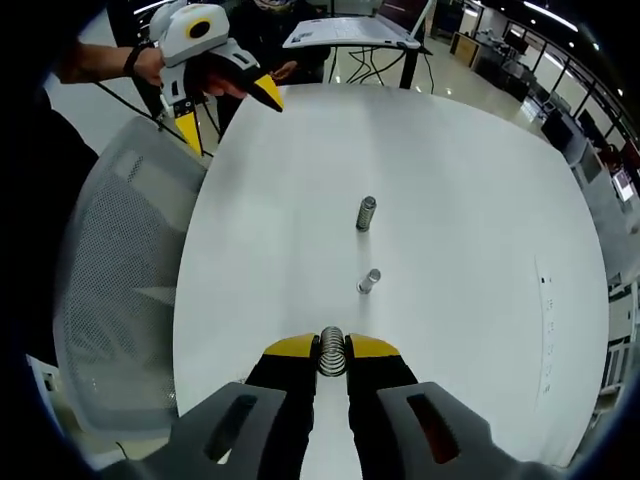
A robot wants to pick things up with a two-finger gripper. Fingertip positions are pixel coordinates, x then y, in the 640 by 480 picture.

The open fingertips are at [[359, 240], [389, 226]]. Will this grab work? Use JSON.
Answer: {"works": false, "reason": "slips"}

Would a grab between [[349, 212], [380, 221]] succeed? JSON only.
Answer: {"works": true}

